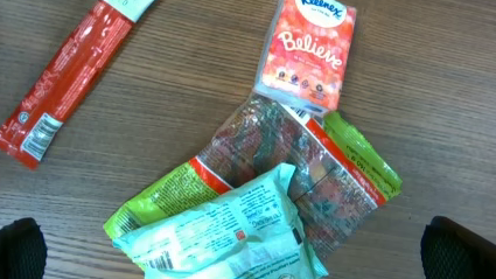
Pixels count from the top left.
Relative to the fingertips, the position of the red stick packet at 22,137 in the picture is higher.
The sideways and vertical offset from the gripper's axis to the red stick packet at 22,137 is 14.2 centimeters to the left and 5.7 centimeters down.
